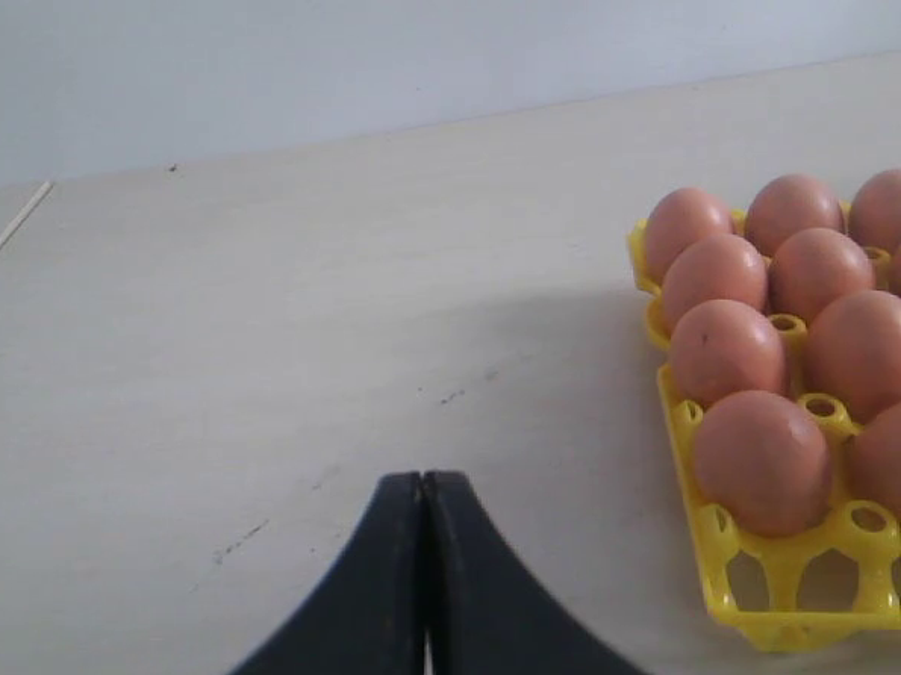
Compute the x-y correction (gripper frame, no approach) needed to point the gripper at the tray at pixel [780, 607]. 11.5 cm to the right and 9.5 cm down.
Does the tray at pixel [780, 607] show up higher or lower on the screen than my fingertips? Lower.
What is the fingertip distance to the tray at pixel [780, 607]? 17.5 cm.
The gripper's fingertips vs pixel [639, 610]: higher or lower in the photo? Higher.
